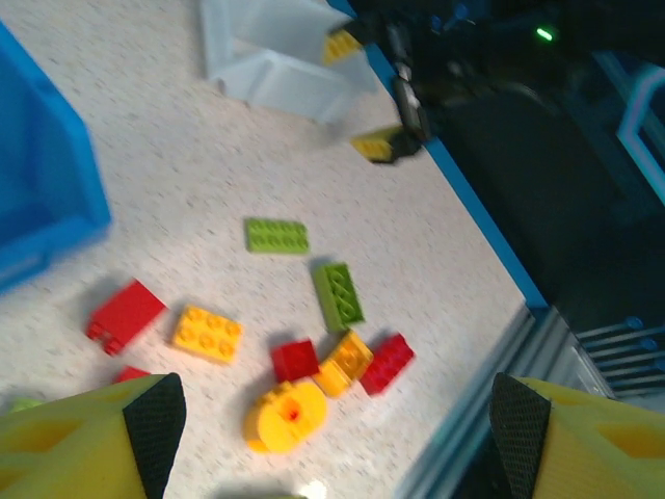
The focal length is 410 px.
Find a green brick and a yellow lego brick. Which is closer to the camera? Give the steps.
Green brick: pixel (268, 236), depth ≈ 38.9 cm
Yellow lego brick: pixel (206, 335), depth ≈ 30.6 cm
Depths: 30.6 < 38.9
Answer: yellow lego brick
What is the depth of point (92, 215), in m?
0.256
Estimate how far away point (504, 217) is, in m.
0.661
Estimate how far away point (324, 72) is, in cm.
42.3
